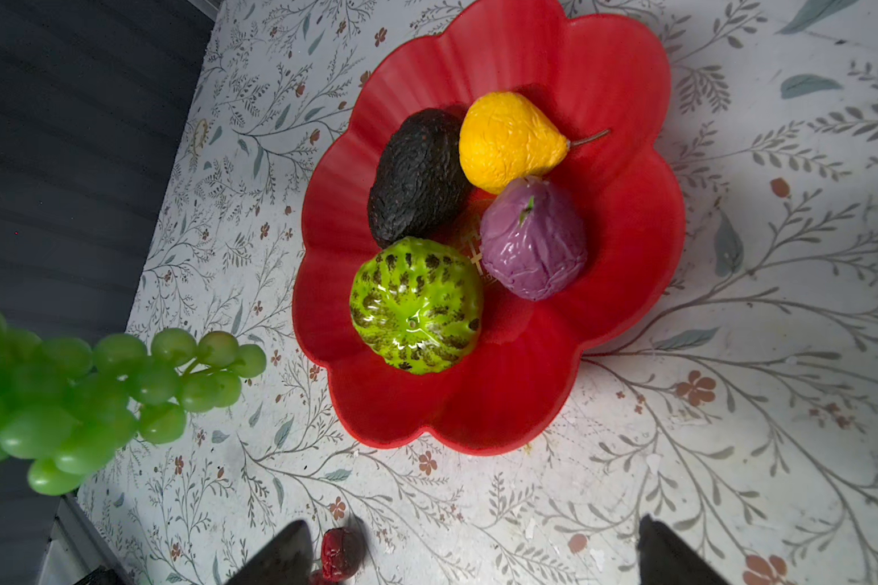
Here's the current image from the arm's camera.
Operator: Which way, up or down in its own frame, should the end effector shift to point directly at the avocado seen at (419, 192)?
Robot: up
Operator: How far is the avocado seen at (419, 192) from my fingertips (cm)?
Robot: 18.9 centimetres
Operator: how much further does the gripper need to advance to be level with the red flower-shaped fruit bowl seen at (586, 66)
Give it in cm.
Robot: 17.4 centimetres
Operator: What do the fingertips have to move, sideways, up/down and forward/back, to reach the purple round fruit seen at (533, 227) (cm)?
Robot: right by 2.6 centimetres / up by 4.7 centimetres / forward by 10.8 centimetres
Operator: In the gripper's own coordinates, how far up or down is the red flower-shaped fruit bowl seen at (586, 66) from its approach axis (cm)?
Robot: up by 11.1 centimetres
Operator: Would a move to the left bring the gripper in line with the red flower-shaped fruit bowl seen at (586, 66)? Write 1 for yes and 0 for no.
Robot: 0
